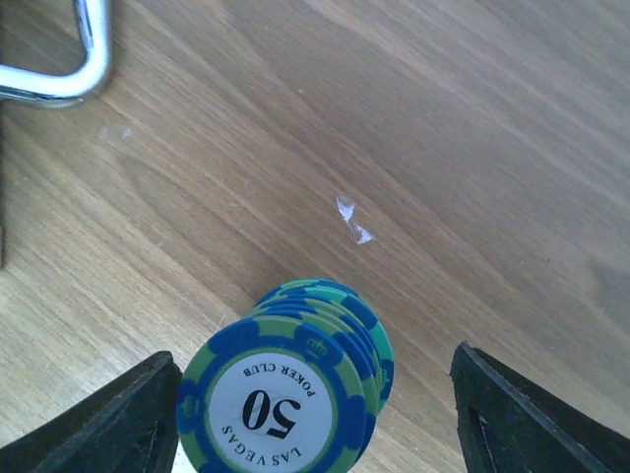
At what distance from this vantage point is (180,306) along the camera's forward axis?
124 millimetres

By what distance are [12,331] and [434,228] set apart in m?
0.142

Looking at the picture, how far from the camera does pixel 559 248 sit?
0.402 ft

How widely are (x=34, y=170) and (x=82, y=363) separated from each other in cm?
6.5

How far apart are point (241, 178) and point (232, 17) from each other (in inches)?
2.11

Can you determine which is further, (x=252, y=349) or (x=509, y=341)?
(x=509, y=341)

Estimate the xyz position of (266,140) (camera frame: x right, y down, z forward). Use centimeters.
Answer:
(-1.6, -3.2, 12.5)

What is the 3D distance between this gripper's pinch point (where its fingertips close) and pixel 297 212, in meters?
0.051

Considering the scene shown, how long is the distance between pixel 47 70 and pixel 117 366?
100mm

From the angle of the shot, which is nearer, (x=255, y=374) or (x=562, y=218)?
(x=255, y=374)

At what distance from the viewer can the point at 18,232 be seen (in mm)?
126

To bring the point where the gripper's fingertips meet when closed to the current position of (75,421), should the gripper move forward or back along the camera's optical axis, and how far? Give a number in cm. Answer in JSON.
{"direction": "back", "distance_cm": 3.4}

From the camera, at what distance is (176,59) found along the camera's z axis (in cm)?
12.6

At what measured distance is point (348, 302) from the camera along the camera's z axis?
0.097m

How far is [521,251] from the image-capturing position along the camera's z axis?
0.123 metres

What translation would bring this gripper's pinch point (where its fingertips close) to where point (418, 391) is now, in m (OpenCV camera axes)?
(0.032, 0.016, 0.027)

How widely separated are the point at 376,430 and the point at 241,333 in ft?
0.227

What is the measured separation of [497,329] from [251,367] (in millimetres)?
83

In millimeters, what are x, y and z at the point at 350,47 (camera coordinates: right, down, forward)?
(11, -62, 125)

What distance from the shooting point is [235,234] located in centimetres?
12.5

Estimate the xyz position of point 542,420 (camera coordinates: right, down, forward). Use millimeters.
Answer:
(37, 30, 62)

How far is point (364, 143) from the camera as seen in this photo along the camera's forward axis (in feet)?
0.408

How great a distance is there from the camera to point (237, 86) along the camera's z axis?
12.5 cm

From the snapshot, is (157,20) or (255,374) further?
(157,20)

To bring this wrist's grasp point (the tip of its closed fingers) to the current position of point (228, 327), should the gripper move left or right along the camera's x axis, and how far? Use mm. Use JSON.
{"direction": "left", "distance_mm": 19}
